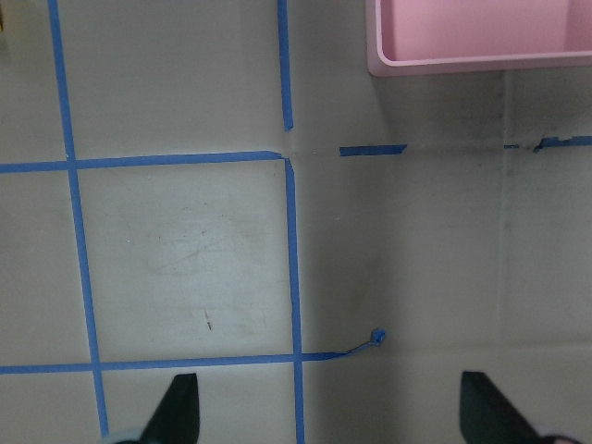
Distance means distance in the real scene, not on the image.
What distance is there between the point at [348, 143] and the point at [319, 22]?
13.0 cm
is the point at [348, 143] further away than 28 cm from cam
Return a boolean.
True
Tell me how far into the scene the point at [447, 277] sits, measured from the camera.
49.7 cm
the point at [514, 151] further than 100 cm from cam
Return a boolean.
False
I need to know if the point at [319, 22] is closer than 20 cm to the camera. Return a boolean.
False
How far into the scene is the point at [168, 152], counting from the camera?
47.2 cm
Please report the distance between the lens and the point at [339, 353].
51.0 cm
